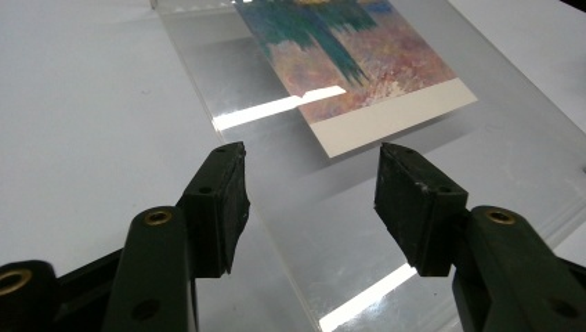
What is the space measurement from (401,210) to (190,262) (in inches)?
2.37

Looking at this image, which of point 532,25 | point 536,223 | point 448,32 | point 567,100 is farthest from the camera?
point 532,25

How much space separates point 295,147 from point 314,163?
0.017 meters

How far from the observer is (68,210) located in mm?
144

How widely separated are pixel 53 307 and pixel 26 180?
0.131 metres

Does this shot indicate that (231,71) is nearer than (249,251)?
No

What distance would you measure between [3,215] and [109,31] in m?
0.169

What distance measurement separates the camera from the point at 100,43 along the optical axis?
0.752ft

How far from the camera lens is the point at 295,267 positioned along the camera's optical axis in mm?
144

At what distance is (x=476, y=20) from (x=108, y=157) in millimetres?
438

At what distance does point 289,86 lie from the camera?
0.172 m

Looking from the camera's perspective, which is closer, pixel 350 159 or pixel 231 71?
pixel 350 159

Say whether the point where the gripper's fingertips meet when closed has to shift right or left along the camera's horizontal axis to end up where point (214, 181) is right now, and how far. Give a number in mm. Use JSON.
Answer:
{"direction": "left", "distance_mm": 25}

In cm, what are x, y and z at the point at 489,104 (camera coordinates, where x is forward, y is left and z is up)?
(26.1, -17.2, 5.4)

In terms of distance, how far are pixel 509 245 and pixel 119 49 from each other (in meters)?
0.267

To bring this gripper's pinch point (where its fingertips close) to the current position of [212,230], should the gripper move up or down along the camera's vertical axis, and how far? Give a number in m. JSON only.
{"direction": "down", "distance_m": 0.020}

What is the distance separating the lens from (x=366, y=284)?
144 millimetres

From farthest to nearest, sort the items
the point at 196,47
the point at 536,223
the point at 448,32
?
1. the point at 448,32
2. the point at 196,47
3. the point at 536,223

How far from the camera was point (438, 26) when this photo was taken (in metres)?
0.347

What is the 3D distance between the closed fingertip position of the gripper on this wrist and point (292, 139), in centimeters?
9.1

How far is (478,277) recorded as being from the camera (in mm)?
67

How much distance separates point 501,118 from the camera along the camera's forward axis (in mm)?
250

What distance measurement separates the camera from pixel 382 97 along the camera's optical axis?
18.6cm

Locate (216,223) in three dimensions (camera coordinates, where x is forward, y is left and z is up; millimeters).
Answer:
(73, 19, -14)

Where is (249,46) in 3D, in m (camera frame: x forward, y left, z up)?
(0.260, 0.038, 0.104)

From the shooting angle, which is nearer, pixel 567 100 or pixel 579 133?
pixel 579 133

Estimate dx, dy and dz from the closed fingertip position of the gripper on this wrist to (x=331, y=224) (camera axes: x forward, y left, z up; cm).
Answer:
(5.4, -1.6, -3.6)
